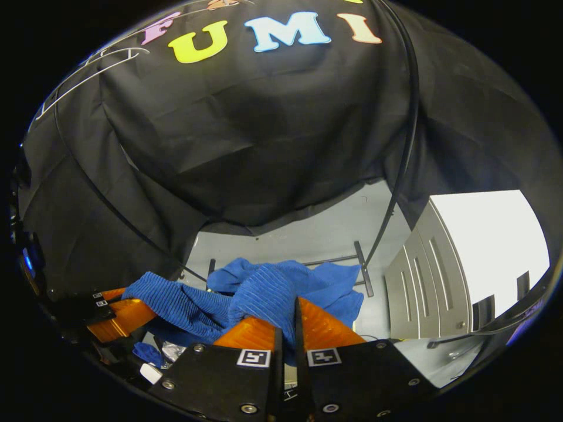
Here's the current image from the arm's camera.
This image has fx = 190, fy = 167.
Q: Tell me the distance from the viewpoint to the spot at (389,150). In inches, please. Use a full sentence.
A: From where the picture was taken, the spot at (389,150) is about 40.0 inches away.
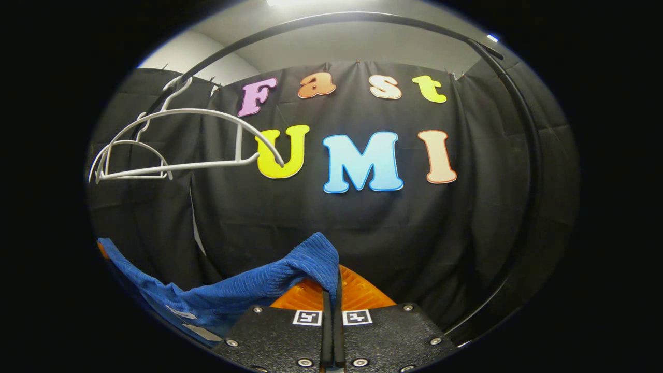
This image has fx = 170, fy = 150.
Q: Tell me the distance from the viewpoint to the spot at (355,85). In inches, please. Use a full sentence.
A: From where the picture was taken, the spot at (355,85) is about 32.7 inches away.
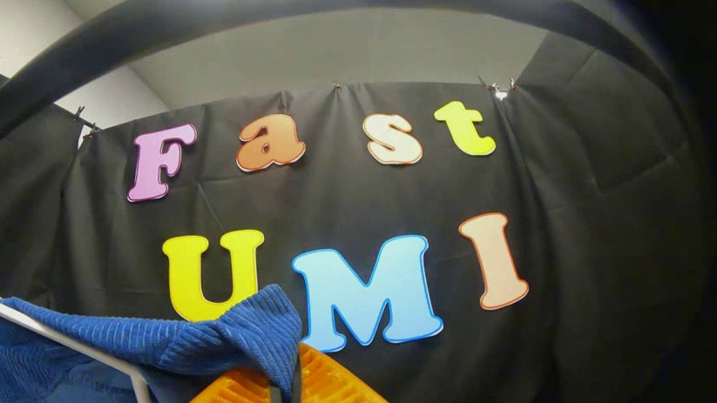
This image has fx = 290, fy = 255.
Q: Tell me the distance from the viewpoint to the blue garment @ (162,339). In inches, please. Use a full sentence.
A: From where the picture was taken, the blue garment @ (162,339) is about 3.5 inches away.
